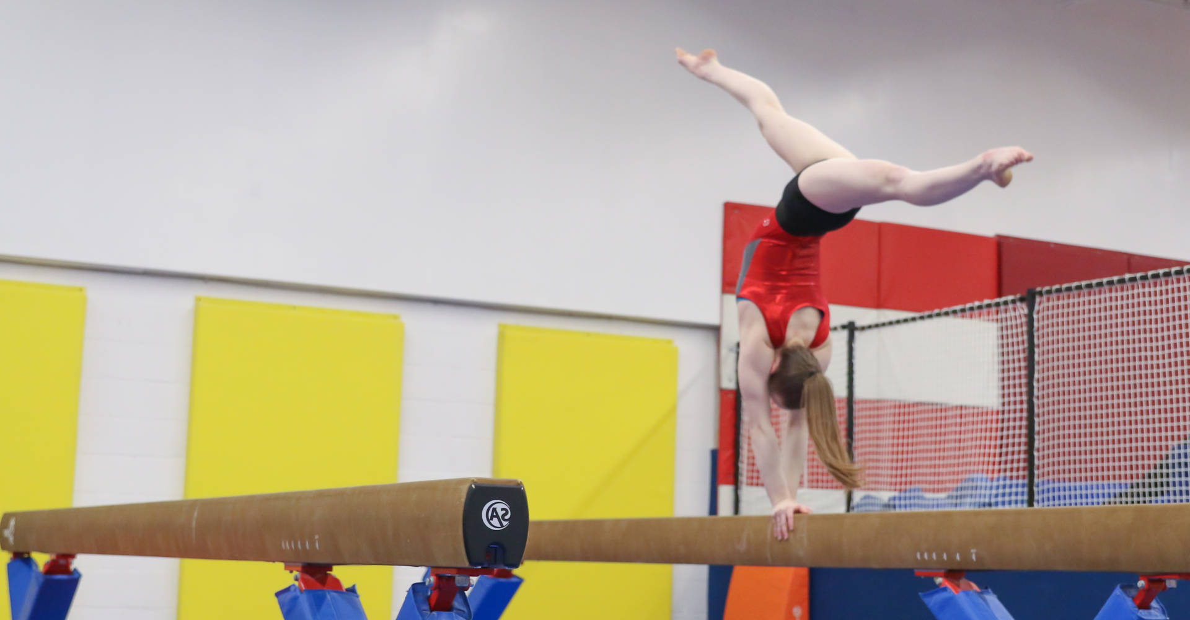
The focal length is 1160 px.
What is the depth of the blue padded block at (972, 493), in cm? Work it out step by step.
Opposite edges: (948, 492), (990, 492)
Actual size ≈ 24.5 cm
Size in pixels = 990 − 948 = 42 px
Depth = focal length × actual size ÷ size in pixels = 1160 × 24.5 ÷ 42 = 676.7 cm
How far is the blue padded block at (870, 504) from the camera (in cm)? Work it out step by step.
Opposite edges: (851, 509), (894, 508)
Actual size ≈ 27.7 cm
Size in pixels = √((894 − 851)² + (509 − 508)²) = 43 px
Depth = focal length × actual size ÷ size in pixels = 1160 × 27.7 ÷ 43 = 747.3 cm
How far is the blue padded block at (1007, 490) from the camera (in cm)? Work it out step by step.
Opposite edges: (991, 495), (1026, 495)
Actual size ≈ 19.7 cm
Size in pixels = 1026 − 991 = 35 px
Depth = focal length × actual size ÷ size in pixels = 1160 × 19.7 ÷ 35 = 652.9 cm
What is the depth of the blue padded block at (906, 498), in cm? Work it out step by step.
Opposite edges: (887, 500), (930, 499)
Actual size ≈ 26.6 cm
Size in pixels = √((930 − 887)² + (500 − 499)²) = 43 px
Depth = focal length × actual size ÷ size in pixels = 1160 × 26.6 ÷ 43 = 717.6 cm
